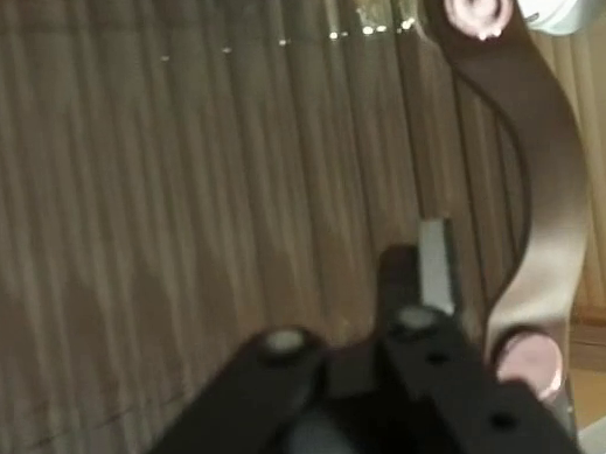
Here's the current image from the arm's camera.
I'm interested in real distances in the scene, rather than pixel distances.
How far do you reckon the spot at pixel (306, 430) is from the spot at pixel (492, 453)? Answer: 1.1 inches
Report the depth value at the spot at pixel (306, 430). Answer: 4.4 inches
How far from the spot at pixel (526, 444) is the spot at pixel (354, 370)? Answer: 1.4 inches
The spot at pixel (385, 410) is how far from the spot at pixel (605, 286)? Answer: 14.0 inches
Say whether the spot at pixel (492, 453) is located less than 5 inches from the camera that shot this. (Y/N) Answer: Y
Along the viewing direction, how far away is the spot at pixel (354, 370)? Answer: 4.9 inches
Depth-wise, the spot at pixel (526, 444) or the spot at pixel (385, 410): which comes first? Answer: the spot at pixel (526, 444)
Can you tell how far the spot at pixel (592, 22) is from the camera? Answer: 16.3 inches
